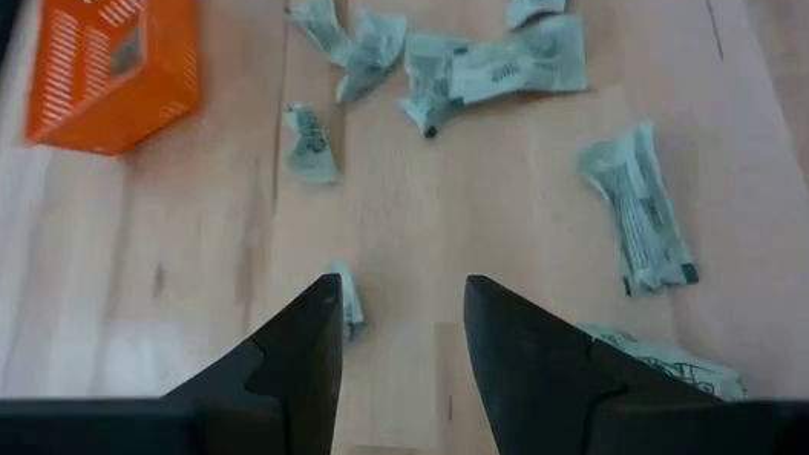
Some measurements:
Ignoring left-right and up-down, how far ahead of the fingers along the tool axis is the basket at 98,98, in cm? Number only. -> 19.9
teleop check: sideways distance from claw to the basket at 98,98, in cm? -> left: 16.5
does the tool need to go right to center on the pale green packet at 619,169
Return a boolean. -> true
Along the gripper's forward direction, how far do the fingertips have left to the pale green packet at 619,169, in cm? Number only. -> 8.5
